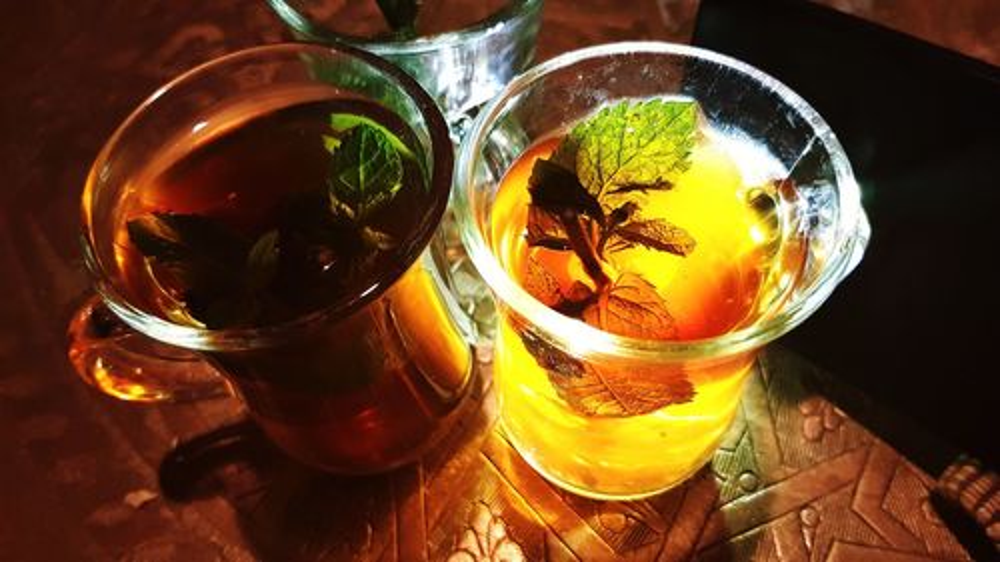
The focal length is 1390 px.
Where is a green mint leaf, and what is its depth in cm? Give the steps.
Location: (609, 383)
Endpoints: (525, 347), (689, 401)
Apparent size = √((689 − 525)² + (401 − 347)²) = 173 px
True size ≈ 3.1 cm
Depth = focal length × true size / apparent size = 1390 × 3.1 / 173 = 24.9 cm
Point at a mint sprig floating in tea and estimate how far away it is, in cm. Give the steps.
Location: (603, 229)
Endpoints: (599, 413), (619, 105)
Apparent size = √((619 − 599)² + (413 − 105)²) = 309 px
True size ≈ 5.8 cm
Depth = focal length × true size / apparent size = 1390 × 5.8 / 309 = 26.1 cm
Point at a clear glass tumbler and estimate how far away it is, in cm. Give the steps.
Location: (709, 291)
Endpoints: (569, 487), (733, 63)
Apparent size = √((733 − 569)² + (487 − 63)²) = 455 px
True size ≈ 8.7 cm
Depth = focal length × true size / apparent size = 1390 × 8.7 / 455 = 26.6 cm
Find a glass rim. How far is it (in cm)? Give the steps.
Location: (659, 347)
Endpoints: (455, 203), (863, 243)
Apparent size = √((863 − 455)² + (243 − 203)²) = 410 px
True size ≈ 7.1 cm
Depth = focal length × true size / apparent size = 1390 × 7.1 / 410 = 24.1 cm
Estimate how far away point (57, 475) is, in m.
0.30
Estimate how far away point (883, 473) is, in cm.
29.1
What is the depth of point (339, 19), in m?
0.34
